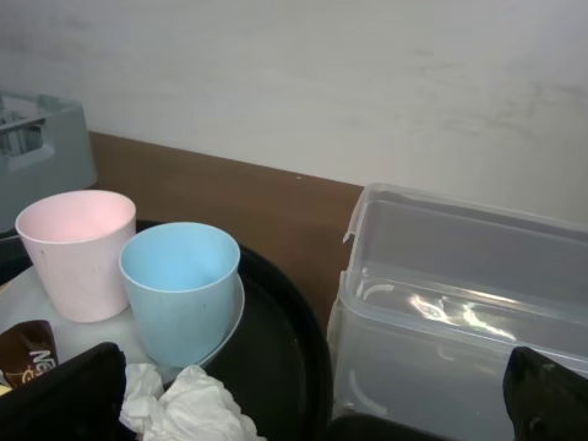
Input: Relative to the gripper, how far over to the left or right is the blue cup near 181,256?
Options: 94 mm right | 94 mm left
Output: 94 mm left
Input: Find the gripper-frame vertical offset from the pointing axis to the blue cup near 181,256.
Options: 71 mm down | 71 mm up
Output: 71 mm down
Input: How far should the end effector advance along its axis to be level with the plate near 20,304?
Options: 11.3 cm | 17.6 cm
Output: 17.6 cm
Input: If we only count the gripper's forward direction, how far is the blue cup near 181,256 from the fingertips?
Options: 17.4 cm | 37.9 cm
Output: 17.4 cm
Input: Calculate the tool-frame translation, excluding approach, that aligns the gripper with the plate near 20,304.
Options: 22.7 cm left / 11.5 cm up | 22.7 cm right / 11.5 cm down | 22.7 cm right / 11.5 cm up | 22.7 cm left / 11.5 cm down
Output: 22.7 cm left / 11.5 cm down
